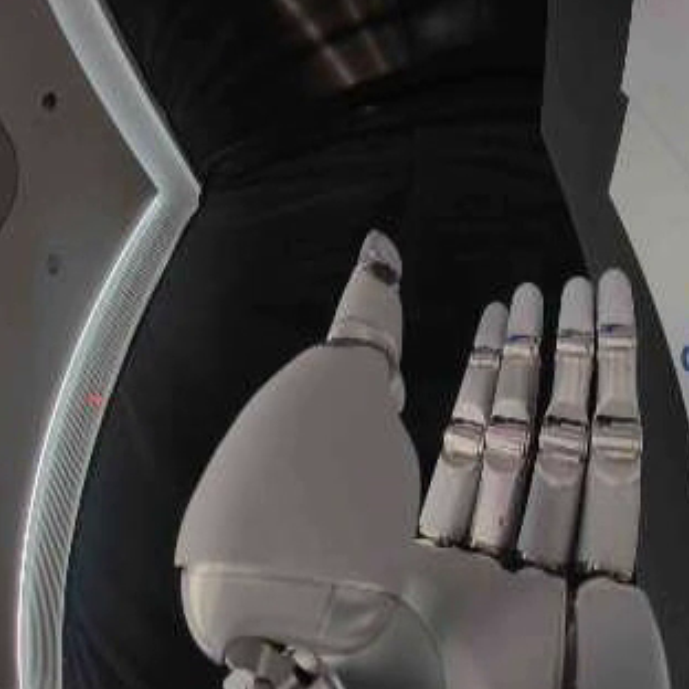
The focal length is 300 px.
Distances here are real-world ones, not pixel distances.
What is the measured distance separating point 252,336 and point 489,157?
96.6 cm

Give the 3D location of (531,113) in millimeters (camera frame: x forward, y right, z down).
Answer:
(910, 690, -756)

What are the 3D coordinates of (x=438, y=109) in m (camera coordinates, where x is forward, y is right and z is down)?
(1.063, 0.348, -0.782)

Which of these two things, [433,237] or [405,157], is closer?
[433,237]

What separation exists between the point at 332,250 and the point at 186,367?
26.72 inches

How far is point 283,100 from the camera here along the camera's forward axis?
1.249 metres

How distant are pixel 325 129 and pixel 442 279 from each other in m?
0.924

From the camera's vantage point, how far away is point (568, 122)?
35.2cm

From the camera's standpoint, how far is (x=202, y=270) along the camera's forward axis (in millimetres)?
1380

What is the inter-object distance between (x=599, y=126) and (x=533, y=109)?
0.922m

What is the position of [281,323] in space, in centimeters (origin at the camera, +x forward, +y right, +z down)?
(99.3, -20.7, -5.6)

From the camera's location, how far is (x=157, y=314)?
143.0cm

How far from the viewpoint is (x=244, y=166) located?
5.224 feet

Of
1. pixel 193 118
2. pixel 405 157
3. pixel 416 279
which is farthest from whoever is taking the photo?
pixel 193 118

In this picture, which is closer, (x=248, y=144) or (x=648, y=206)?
(x=648, y=206)

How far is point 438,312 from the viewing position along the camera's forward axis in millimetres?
763

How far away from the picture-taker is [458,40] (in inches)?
33.35

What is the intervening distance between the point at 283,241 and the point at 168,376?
0.651 m

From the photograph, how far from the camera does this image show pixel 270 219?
4.222 feet

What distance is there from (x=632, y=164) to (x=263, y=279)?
1.107 m

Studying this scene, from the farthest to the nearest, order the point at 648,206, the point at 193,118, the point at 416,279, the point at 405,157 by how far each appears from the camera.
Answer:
the point at 193,118
the point at 405,157
the point at 416,279
the point at 648,206

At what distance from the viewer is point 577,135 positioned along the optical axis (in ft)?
1.075

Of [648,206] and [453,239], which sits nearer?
[648,206]
